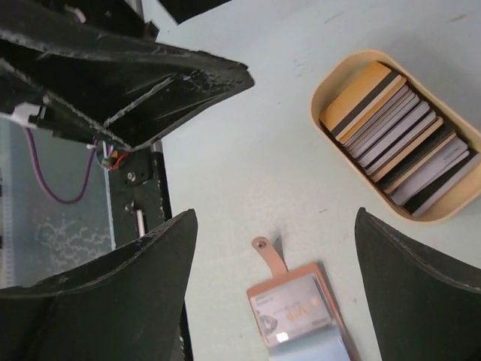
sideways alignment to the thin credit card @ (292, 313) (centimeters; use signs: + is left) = -2
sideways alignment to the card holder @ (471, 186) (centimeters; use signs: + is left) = -18
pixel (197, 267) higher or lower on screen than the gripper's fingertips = lower
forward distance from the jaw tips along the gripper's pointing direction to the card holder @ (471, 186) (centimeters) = 11
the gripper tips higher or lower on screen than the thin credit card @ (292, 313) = higher
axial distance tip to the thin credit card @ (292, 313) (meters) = 0.04
